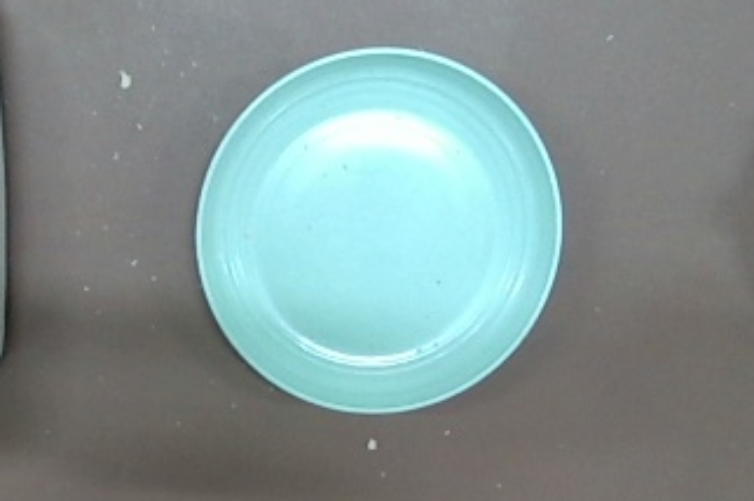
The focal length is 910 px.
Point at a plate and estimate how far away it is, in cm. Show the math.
Location: (382, 202)
Opposite edges: (197, 231), (560, 231)
Apparent span = 560 − 197 = 363 px
True span ≈ 19.8 cm
Distance = focal length × true span ÷ apparent span = 910 × 19.8 ÷ 363 = 49.6 cm
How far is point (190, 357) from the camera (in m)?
0.538
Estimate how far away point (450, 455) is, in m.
0.553
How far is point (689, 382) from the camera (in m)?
0.539
